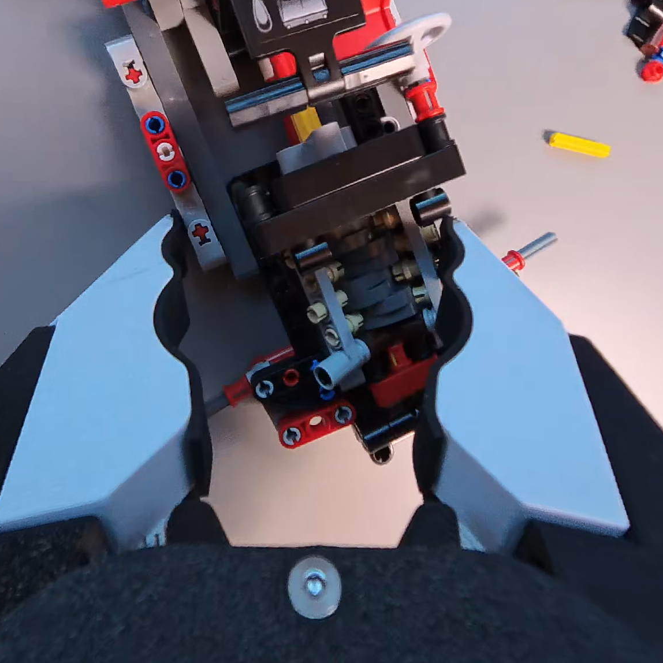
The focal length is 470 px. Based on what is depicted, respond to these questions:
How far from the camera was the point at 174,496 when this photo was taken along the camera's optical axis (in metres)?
0.074

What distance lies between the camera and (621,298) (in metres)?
0.184

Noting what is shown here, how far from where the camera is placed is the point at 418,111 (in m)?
0.112

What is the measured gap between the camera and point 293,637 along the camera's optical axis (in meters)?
0.051

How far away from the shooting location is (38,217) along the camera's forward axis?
13.8 cm

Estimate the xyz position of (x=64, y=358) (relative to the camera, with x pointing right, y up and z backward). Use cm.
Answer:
(-4.7, -0.4, -8.3)

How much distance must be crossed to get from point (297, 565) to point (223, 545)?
10 mm

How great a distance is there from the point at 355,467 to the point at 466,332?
97 millimetres

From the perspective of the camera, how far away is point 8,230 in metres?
0.138

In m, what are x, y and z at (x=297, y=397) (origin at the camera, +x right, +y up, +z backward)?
(-0.010, -0.017, -0.136)

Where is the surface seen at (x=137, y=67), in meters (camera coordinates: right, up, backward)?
(-0.054, 0.074, -0.119)

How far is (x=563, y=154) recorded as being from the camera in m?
0.168

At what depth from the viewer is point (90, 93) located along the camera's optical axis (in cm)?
13.4

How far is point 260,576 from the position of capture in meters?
0.055
